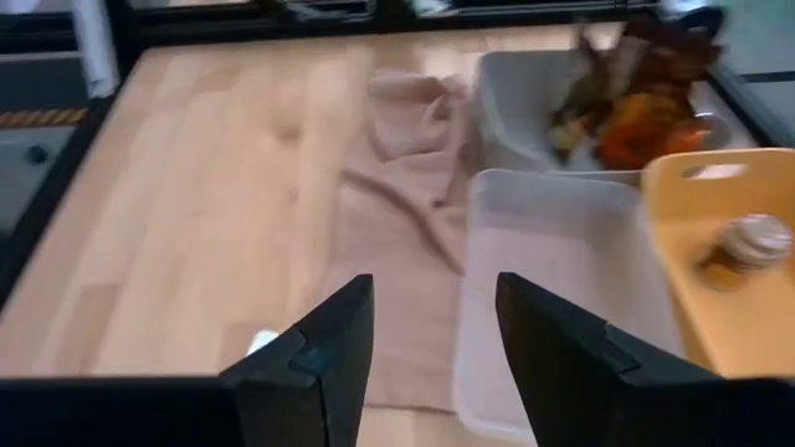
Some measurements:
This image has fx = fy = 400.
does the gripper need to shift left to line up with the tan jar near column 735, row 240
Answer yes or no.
No.
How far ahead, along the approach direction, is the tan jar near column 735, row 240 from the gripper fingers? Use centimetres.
~17.3 centimetres.
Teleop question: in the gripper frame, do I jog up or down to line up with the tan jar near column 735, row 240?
Down.
